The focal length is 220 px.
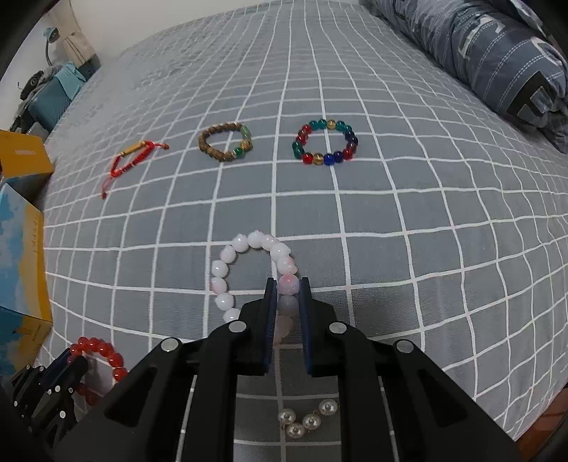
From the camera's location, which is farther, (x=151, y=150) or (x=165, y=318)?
(x=151, y=150)

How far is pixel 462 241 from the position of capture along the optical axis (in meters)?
0.139

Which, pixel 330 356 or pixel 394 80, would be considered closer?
pixel 330 356

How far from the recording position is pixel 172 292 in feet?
0.465

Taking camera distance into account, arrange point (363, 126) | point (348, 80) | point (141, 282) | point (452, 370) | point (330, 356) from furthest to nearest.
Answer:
point (348, 80) > point (363, 126) > point (141, 282) > point (452, 370) > point (330, 356)

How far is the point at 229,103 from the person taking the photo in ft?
0.813

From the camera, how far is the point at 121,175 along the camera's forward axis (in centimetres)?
20.3

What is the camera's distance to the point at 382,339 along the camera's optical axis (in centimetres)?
12.0

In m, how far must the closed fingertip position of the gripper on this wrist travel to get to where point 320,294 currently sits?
0.021

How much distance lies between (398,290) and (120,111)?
569mm

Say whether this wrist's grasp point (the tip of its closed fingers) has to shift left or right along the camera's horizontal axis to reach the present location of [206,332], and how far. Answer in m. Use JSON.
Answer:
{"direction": "left", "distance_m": 0.058}

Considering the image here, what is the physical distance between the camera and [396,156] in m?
0.180

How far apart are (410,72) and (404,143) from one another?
0.263m

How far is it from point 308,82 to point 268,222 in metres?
0.235

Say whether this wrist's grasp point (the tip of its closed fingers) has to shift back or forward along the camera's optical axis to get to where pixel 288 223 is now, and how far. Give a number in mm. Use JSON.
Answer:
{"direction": "forward", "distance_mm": 30}

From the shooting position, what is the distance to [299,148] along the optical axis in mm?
185

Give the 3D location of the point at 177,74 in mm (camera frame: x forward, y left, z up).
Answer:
(357, 260, 363)

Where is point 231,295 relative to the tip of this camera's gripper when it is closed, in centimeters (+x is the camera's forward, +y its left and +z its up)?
(1.0, 4.1, -0.6)

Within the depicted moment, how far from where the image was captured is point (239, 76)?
0.977ft

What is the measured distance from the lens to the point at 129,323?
13.1 cm

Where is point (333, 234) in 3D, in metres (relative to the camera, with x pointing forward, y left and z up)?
(0.153, -0.030, -0.002)

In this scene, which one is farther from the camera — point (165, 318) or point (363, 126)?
point (363, 126)

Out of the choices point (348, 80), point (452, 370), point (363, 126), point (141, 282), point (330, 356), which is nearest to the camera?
point (330, 356)

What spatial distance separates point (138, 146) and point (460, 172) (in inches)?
14.90

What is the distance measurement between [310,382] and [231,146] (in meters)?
0.211

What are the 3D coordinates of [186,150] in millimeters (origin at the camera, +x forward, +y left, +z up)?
(206, 112, 87)
